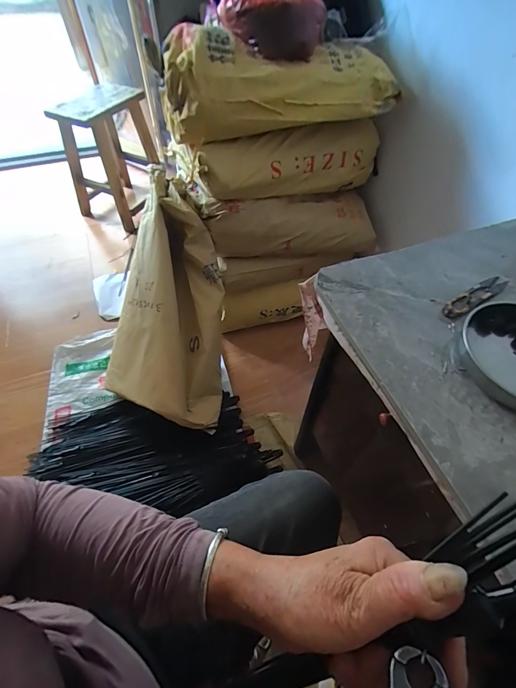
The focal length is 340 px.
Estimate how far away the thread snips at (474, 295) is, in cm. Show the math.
Edge pixels: (445, 318), (507, 279)
Actual size ≈ 9.5 cm
Apparent size = √((507 - 445)² + (318 - 279)²) = 73 px
Distance = focal length × actual size / apparent size = 340 × 9.5 / 73 = 44.2 cm
